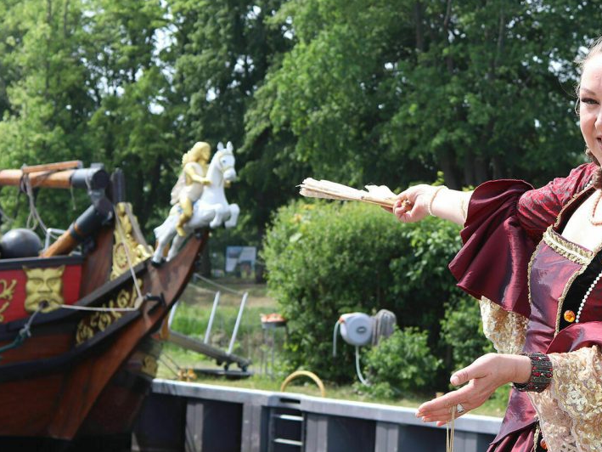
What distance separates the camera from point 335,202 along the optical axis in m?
15.9

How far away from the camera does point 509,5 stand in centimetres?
2531

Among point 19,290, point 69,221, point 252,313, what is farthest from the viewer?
point 69,221

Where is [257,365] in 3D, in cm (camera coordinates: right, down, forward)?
(-63, 204, 1790)

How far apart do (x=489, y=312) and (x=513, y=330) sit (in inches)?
2.8

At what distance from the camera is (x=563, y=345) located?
8.03ft

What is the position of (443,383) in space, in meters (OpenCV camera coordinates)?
(1.61, 1.78, 13.91)

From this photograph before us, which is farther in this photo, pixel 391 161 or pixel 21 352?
pixel 391 161

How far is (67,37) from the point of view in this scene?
33035mm

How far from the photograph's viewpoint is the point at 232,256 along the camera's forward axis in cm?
3833

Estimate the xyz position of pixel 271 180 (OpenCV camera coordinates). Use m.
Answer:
(-0.80, -1.22, 33.00)

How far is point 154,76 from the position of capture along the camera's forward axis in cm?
3398

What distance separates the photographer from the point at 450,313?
1363cm

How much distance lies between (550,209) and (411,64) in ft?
82.3

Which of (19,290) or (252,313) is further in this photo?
(252,313)

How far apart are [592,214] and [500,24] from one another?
23.3 m

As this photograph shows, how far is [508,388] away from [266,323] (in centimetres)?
412

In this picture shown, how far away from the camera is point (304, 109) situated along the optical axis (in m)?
28.4

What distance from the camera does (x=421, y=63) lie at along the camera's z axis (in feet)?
88.9

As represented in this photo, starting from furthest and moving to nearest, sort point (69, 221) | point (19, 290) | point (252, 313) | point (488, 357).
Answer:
point (69, 221) → point (252, 313) → point (19, 290) → point (488, 357)

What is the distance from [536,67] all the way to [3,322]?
16.0m

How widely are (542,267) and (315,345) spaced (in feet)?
39.2
